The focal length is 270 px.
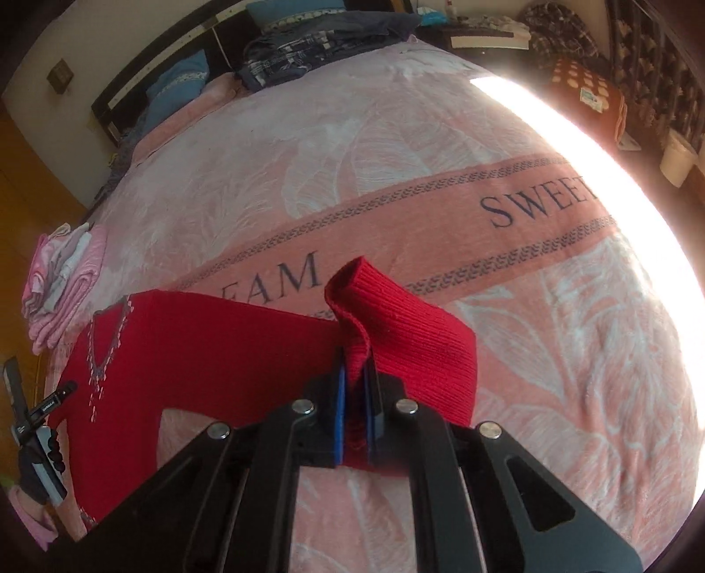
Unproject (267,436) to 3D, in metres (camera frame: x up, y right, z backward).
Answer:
(-0.041, -0.024, -0.065)

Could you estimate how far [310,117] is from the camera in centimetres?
44.8

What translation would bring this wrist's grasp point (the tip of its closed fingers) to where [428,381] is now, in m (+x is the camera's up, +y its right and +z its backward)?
(-0.013, 0.038, -0.006)

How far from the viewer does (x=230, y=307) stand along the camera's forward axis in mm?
260

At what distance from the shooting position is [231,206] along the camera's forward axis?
36.3 centimetres

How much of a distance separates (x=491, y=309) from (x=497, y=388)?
0.06 m

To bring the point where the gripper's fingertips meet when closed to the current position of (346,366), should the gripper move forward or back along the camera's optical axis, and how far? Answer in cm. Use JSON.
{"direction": "back", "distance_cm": 2.1}

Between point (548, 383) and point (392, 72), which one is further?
point (392, 72)

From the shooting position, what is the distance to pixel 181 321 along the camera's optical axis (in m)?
0.27

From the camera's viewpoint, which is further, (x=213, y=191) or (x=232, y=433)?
(x=213, y=191)

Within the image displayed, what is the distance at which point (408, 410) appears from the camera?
76 mm

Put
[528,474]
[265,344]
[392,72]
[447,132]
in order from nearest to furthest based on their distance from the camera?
[528,474] → [265,344] → [447,132] → [392,72]

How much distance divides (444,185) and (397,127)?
15.3 cm

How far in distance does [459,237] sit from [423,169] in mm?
109

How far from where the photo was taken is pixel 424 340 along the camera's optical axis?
0.14 m

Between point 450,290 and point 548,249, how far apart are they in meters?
0.11

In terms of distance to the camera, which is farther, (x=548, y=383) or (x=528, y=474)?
(x=548, y=383)

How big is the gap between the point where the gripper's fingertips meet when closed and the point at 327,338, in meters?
0.08

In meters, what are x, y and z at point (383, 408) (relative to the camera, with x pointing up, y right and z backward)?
(-0.038, 0.009, -0.080)

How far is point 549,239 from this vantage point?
20.3 centimetres

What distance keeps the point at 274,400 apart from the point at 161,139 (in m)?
1.32

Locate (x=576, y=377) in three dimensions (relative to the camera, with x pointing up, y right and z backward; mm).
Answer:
(-67, 167, -144)

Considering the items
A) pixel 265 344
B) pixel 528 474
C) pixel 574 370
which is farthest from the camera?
pixel 265 344

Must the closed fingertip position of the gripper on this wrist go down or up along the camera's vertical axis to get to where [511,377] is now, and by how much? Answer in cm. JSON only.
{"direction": "down", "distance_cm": 2.7}

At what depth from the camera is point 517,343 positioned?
6.80 inches

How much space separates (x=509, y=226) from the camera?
221mm

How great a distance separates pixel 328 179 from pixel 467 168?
17.0 centimetres
